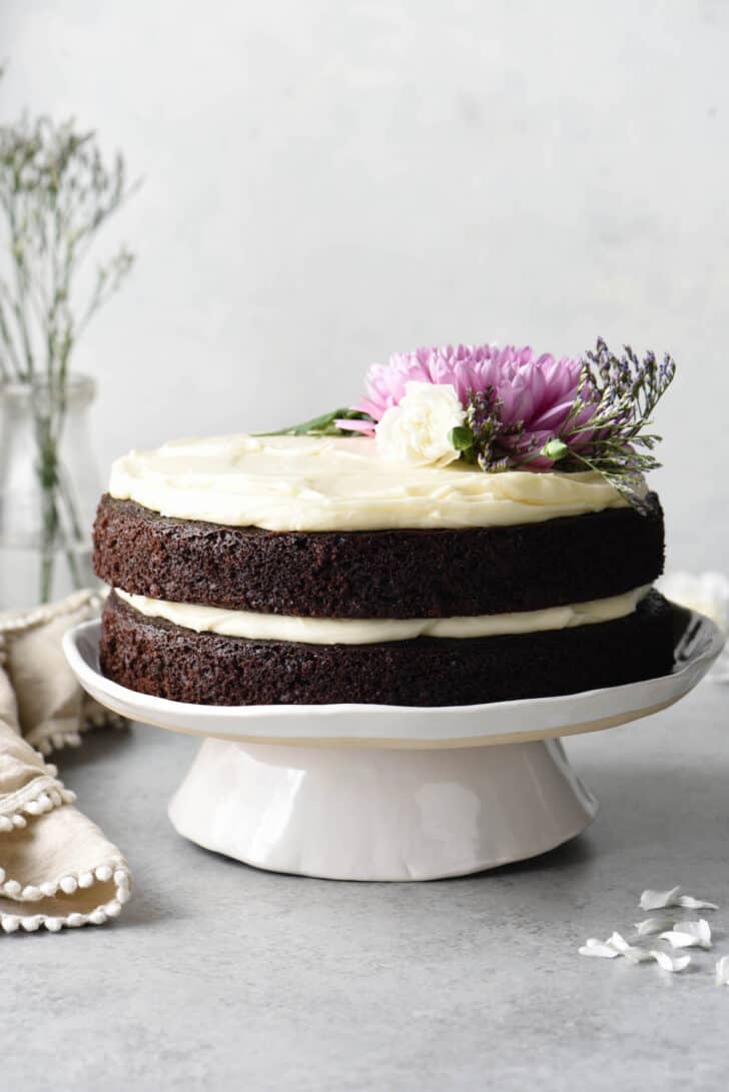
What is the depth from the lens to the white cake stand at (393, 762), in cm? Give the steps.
Edge pixels: (65, 659), (721, 646)
Real span across the line of sight ≈ 23.0 cm
Span in pixels = sqrt((721 - 65)^2 + (659 - 646)^2) = 656 px
Focal length ≈ 2830 px
Depth = focal length * real span / span in pixels = 2830 * 23.0 / 656 = 99.2 cm
